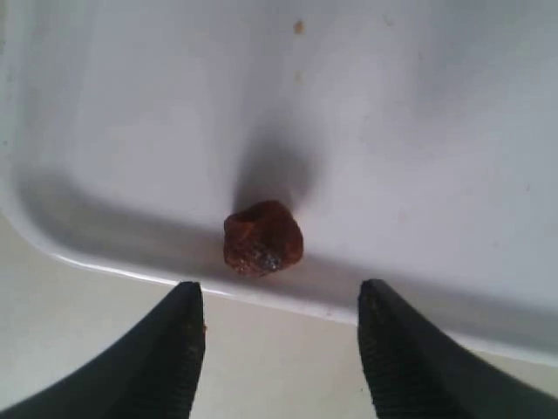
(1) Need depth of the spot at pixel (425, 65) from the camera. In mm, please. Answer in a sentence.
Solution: Seen from the camera, the spot at pixel (425, 65) lies at a depth of 135 millimetres.
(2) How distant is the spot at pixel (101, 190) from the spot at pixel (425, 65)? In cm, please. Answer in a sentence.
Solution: The estimated distance from the spot at pixel (101, 190) to the spot at pixel (425, 65) is 11.0 centimetres.
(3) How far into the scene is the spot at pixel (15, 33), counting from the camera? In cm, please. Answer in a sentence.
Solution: Along the camera's viewing axis, the spot at pixel (15, 33) is 11.8 centimetres out.
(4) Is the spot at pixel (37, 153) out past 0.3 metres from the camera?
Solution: no
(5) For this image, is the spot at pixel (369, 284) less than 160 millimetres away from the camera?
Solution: yes
